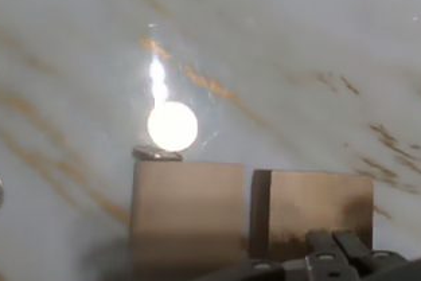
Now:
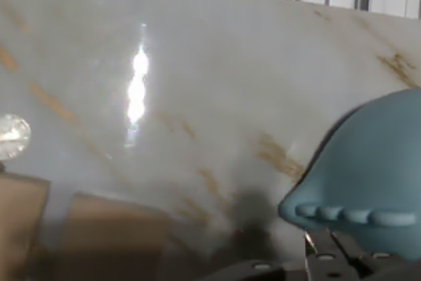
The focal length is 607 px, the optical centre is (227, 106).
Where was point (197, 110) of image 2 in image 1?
[355, 65]
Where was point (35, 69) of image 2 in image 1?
[187, 53]
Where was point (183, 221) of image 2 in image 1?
hidden
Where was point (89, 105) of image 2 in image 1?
[247, 80]
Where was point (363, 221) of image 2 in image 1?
out of view
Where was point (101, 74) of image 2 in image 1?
[252, 46]
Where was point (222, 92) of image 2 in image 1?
[377, 41]
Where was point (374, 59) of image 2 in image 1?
out of view
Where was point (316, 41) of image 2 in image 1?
out of view
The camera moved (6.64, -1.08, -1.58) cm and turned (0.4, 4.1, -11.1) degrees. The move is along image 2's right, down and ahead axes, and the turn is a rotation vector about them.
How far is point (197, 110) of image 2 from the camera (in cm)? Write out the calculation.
Same point in image 1: (355, 65)
Lens distortion: small
Without the rotation = (355, 65) rotated by (-0.4, -4.1, 11.1) degrees = (315, 91)
Disparity in x = 315 - 197 = 118 px
Pixels from centre = 315 - 227 = 88 px
Depth = (focal length × move right - pixels from centre × move ahead) / disparity = (607 × 6.64 - 88 × (-1.58)) / 118 = (4030.48 - (-139.04)) / 118 = 4169.52 / 118 = 35.3 cm
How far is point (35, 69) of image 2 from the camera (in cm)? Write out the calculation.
Same point in image 1: (187, 53)
Lens distortion: small
Without the rotation = (187, 53) rotated by (-0.4, -4.1, 11.1) degrees = (154, 46)
Disparity in x = 154 - 35 = 119 px
Pixels from centre = 154 - 227 = -73 px
Depth = (focal length × move right - pixels from centre × move ahead) / disparity = (607 × 6.64 - (-73) × (-1.58)) / 119 = (4030.48 - 115.34) / 119 = 3915.14 / 119 = 32.9 cm
